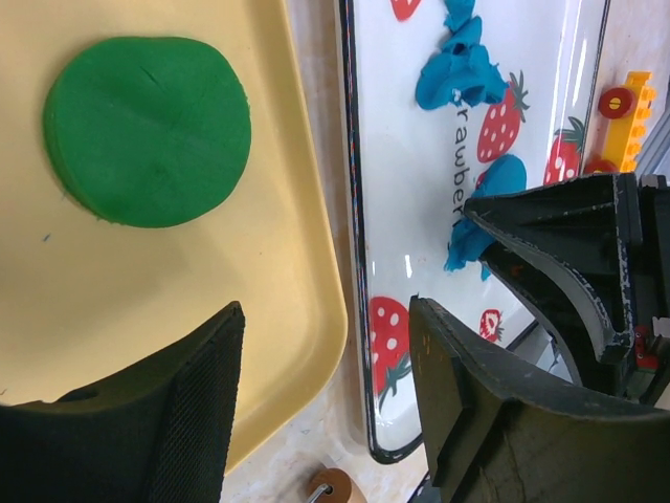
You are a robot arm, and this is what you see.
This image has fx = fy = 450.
Input: Compared with 4.8 in, is the green disc wider? Answer yes or no.
Output: no
Input: In camera terms, the target is the yellow tray at pixel (91, 304): what left/right, up/down and forward/back move should the green disc at pixel (149, 130) make to get there?
Output: left 0.9 in / down 2.1 in / forward 0.3 in
